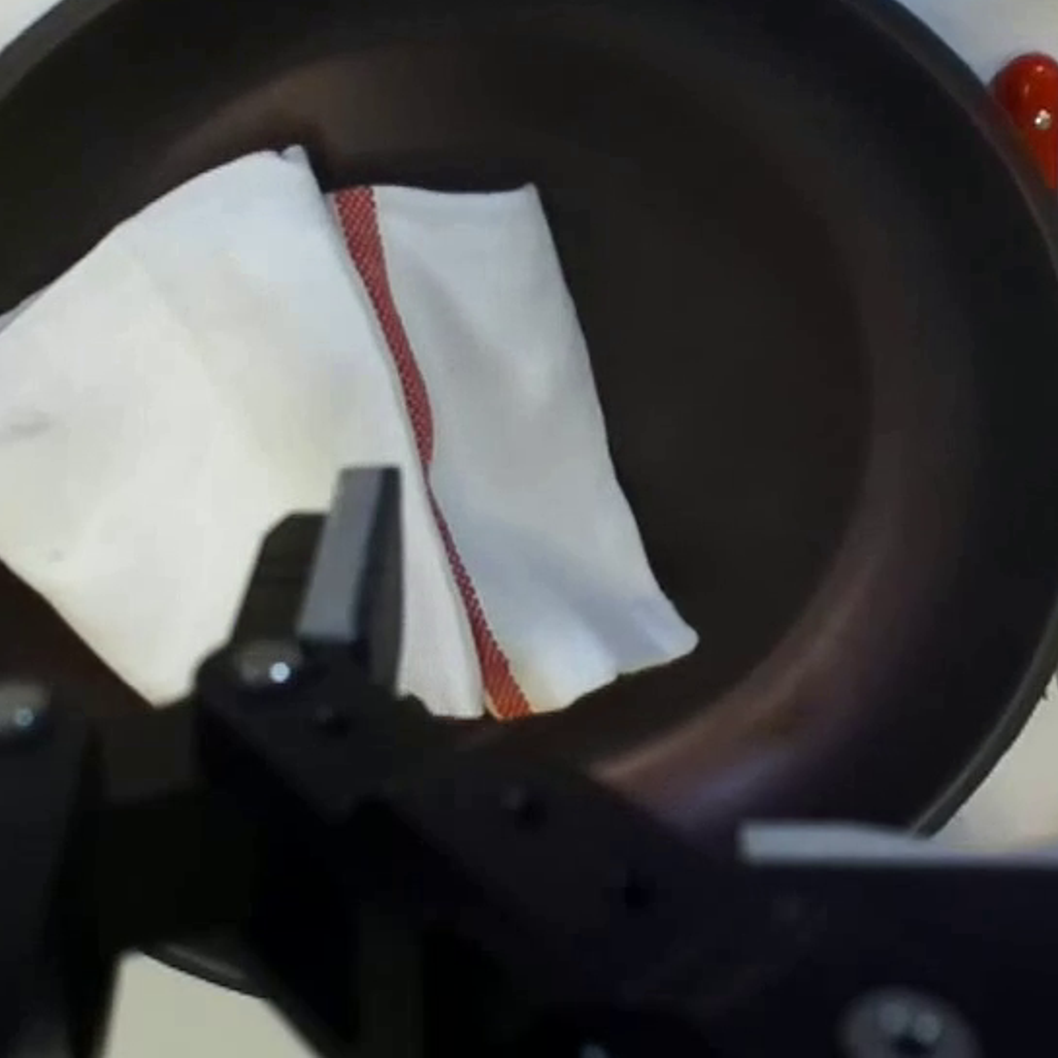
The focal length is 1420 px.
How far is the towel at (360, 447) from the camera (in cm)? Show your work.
Physical span ≈ 15.9 cm
Edges: (18, 572), (589, 365)
Span in the image = √((589 − 18)² + (572 − 365)²) = 607 px
Distance from the camera = focal length × physical span / span in the image = 1420 × 15.9 / 607 = 37.2 cm
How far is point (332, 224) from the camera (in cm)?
34.3
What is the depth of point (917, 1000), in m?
0.074
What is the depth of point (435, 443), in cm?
36.0
